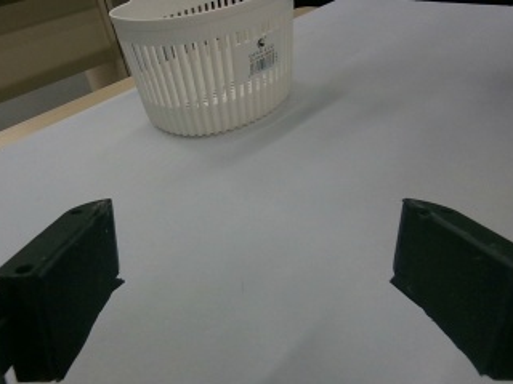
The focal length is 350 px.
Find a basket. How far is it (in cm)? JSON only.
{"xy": [210, 72], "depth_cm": 28.0}
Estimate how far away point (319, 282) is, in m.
0.187
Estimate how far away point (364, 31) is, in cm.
50.4
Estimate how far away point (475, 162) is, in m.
0.248
